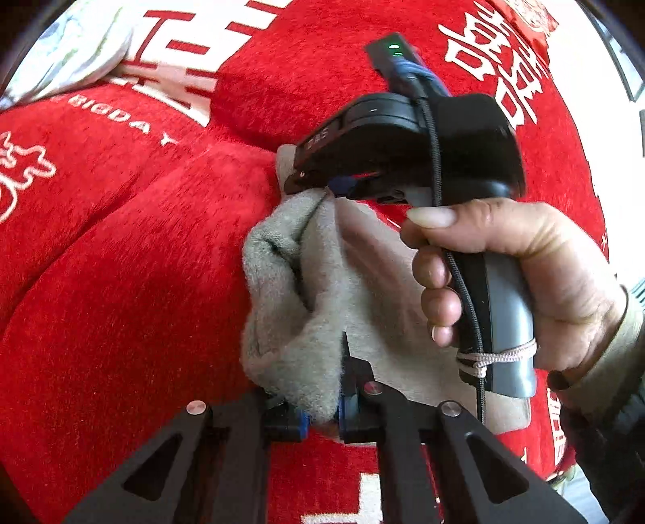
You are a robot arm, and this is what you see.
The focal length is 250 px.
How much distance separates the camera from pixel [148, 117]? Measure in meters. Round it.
0.21 m
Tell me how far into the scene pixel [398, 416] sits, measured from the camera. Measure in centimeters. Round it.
7 cm
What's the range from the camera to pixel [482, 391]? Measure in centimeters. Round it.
9 cm
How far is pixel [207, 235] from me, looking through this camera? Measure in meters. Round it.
0.16 m
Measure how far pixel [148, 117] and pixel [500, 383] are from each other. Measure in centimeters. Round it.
42 cm
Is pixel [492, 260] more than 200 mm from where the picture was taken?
no
